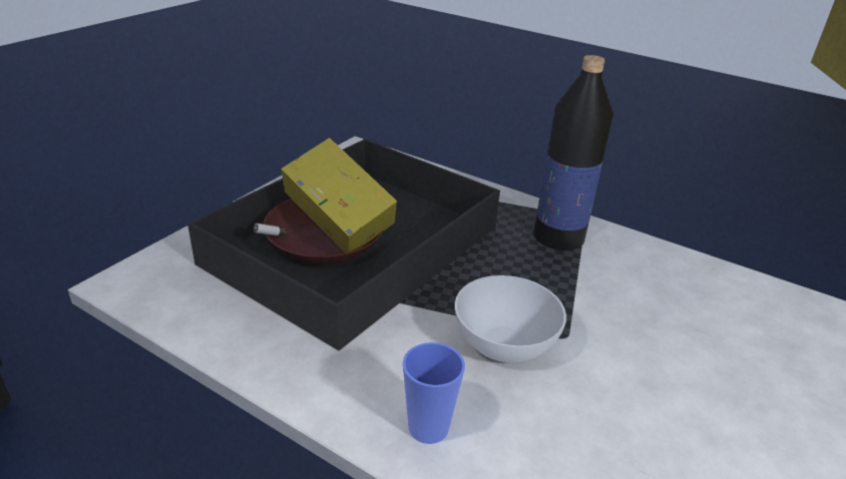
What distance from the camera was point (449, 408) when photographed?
0.712 m

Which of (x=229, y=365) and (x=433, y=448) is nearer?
(x=433, y=448)

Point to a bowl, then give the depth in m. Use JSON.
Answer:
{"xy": [509, 317], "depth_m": 0.917}

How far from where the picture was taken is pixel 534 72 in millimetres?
4655

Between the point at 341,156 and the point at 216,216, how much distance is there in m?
0.212

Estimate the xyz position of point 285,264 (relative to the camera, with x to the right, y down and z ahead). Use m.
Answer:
(-0.213, 0.039, 1.006)

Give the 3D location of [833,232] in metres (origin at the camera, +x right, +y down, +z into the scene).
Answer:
(1.902, -0.035, 3.003)

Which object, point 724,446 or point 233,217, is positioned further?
point 233,217

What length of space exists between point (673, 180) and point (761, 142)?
2.876 ft

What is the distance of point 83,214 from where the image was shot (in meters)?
2.814

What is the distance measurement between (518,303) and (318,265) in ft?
1.032

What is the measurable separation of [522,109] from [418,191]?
118.92 inches

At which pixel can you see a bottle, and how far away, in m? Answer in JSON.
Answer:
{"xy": [574, 160], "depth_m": 0.992}

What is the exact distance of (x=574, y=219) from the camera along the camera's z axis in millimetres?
1049

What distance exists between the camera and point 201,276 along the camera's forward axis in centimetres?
97.8

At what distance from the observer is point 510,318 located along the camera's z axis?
91.7 centimetres

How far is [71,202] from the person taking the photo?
2891mm

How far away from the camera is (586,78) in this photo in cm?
95.1

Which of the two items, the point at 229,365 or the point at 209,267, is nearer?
the point at 229,365
